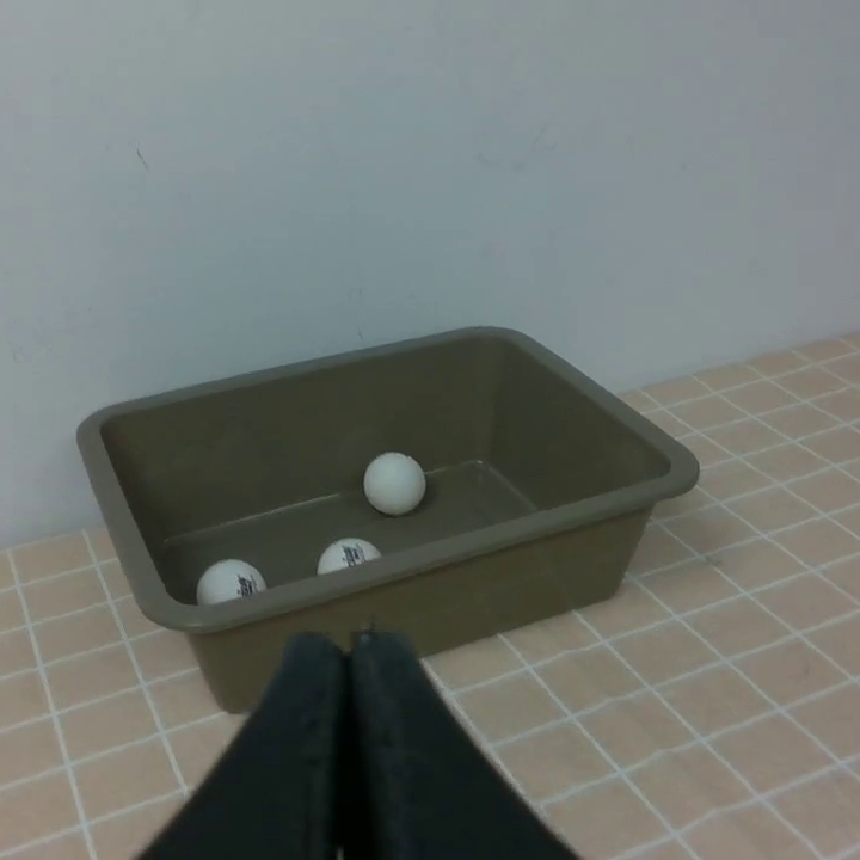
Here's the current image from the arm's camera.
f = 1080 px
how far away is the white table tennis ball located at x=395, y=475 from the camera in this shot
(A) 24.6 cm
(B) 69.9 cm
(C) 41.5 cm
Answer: (B)
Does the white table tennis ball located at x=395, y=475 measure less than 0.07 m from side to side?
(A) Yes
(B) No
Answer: (A)
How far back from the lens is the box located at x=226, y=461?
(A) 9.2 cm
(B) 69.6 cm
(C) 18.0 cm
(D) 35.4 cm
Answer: (B)
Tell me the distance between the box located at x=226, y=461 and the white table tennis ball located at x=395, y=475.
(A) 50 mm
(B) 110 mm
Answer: (B)
